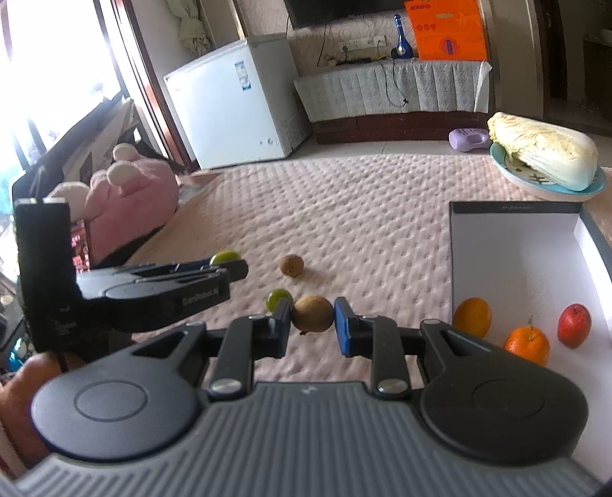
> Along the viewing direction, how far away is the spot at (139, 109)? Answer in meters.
About 1.87 m.
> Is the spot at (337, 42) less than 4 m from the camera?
Yes.
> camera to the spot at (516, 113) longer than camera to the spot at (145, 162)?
Yes.
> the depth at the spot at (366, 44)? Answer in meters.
About 1.66 m.
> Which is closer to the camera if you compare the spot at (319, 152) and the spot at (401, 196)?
The spot at (401, 196).
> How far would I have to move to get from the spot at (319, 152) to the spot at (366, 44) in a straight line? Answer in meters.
About 0.89 m.
